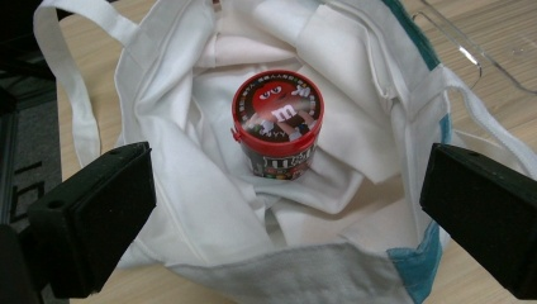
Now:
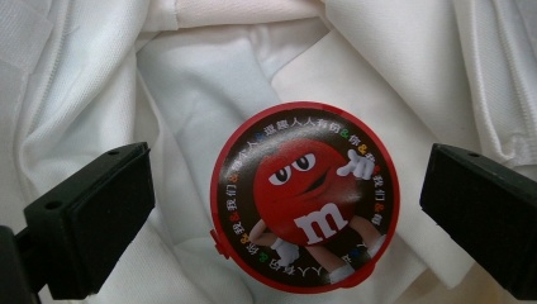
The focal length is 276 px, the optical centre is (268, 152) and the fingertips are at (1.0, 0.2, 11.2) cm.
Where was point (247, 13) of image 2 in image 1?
[254, 56]
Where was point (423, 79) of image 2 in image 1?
[348, 72]
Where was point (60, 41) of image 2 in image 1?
[159, 61]
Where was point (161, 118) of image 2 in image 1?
[202, 113]
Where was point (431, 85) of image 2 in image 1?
[354, 77]
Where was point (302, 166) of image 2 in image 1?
[275, 91]
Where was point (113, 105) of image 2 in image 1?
[179, 94]
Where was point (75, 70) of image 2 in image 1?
[163, 75]
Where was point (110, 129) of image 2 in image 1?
[177, 105]
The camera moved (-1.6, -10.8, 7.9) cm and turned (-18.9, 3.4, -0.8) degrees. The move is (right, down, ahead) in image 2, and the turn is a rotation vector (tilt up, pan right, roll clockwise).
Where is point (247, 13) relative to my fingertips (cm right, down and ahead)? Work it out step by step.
Same point in image 1: (254, 56)
Lens distortion: small
Without the rotation = (254, 56) rotated by (18.9, -3.4, 0.8) degrees = (235, -66)
Disparity in y = -66 - 13 = -79 px
Pixels from centre = -66 - 152 = -218 px
Depth = (focal length * move down - pixels from centre * move ahead) / disparity = (276 * (-10.8) - (-218) * 7.9) / (-79) = (-2980.8 - (-1722.2)) / (-79) = -1258.6 / (-79) = 15.9 cm
Right of the camera = (x - centre x) * depth / focal length = (247 - 268) * 15.9 / 276 = -1.2 cm
Down from the camera = (y - centre y) * depth / focal length = (13 - 152) * 15.9 / 276 = -8.0 cm
From the fingertips = (right, down, depth) - fingertips = (-1.2, -8.0, 15.9) - (1.0, 0.2, 11.2) = (-2.2, -8.2, 4.7) cm
Would the fingertips close on that exact spot? no
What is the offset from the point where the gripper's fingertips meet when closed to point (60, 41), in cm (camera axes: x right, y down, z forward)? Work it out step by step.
Same point in image 1: (159, 61)
Lens distortion: small
Without the rotation = (159, 61) rotated by (18.9, -3.4, 0.8) degrees = (118, -64)
Disparity in y = -64 - 41 = -105 px
Pixels from centre = -64 - 152 = -216 px
Depth = (focal length * move down - pixels from centre * move ahead) / disparity = (276 * (-10.8) - (-216) * 7.9) / (-105) = (-2980.8 - (-1706.4)) / (-105) = -1274.4 / (-105) = 12.1 cm
Right of the camera ~ -9.3 cm
Down from the camera ~ -4.9 cm
From the fingertips = (right, down, depth) - fingertips = (-9.3, -4.9, 12.1) - (1.0, 0.2, 11.2) = (-10.3, -5.1, 0.9) cm
Would the fingertips close on that exact spot? no
